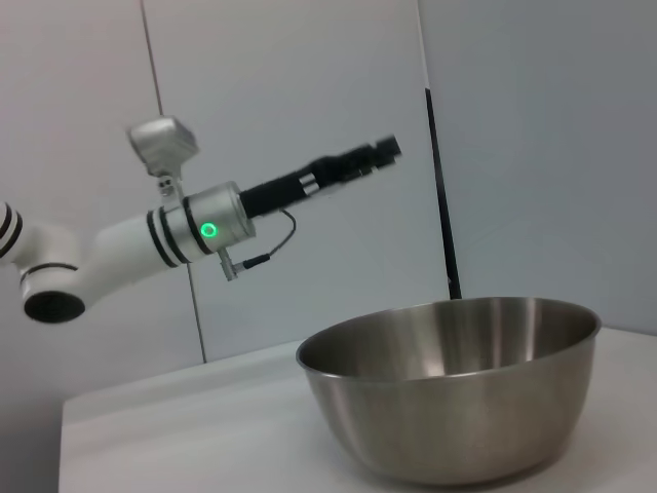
How far does pixel 4,146 lie from the point of view of this shot? Report lengths in inches.
29.4 inches from the camera.
In the actual world, the bowl at 452,390 is how far from pixel 376,120? Report lengths in inches.
24.7 inches
I want to know how far the bowl at 452,390 is from the camera. Report lengths in inches.
About 14.9 inches.
